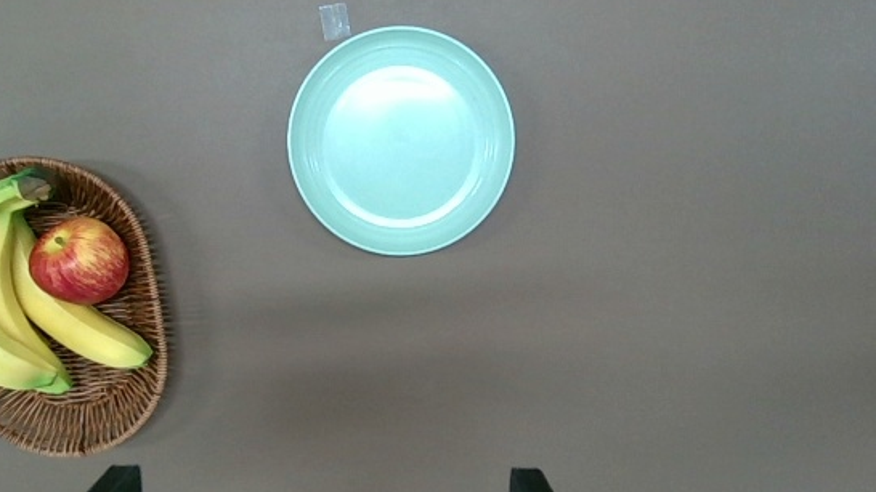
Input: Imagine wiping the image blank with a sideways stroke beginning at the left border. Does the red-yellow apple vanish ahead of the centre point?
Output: Yes.
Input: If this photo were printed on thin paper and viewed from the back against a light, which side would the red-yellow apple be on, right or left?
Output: Right.
